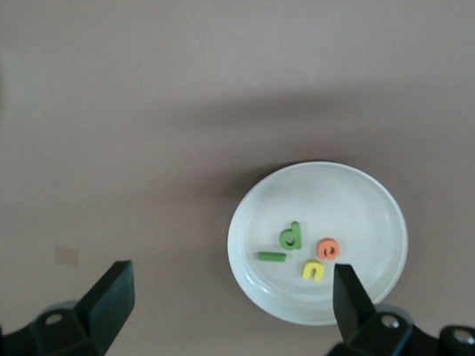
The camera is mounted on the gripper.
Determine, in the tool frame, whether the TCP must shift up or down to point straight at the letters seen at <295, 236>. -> Shift down.
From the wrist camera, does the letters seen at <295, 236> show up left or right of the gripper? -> From what I can see, right.
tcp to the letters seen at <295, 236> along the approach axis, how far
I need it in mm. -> 222 mm more.
